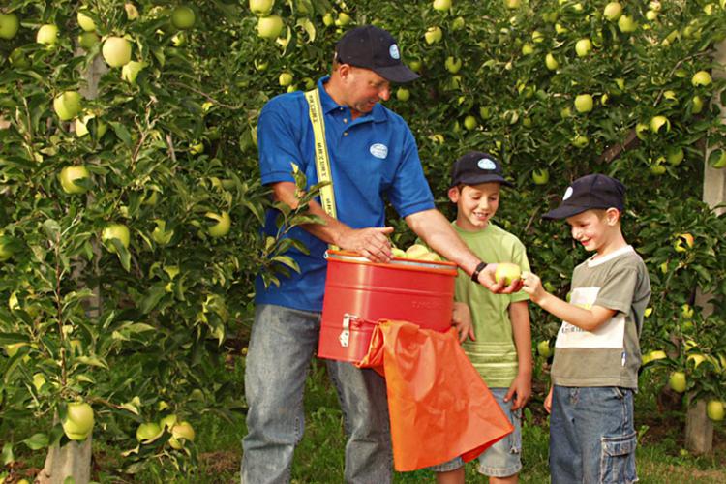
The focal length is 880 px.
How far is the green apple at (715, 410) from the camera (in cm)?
416.8
